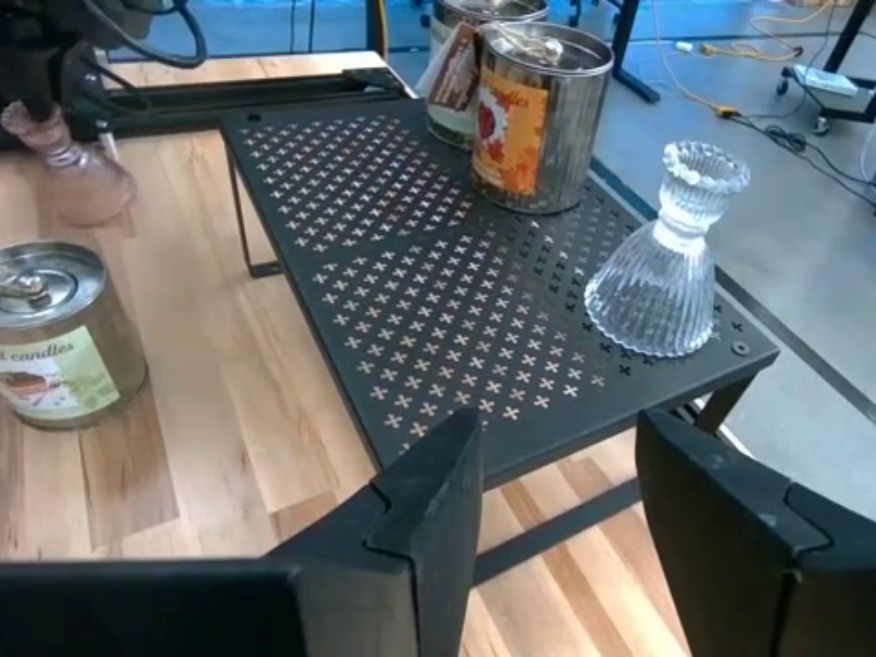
<question>State the distance between the gripper fingertips and the orange label at x=511, y=103. Tell me briefly.</question>
<answer>25.7 centimetres, roughly.</answer>
<question>How far is it from the fingertips to the black perforated stand at x=438, y=280? Tell me briefly.</question>
<answer>I'd put it at 21.0 centimetres.</answer>
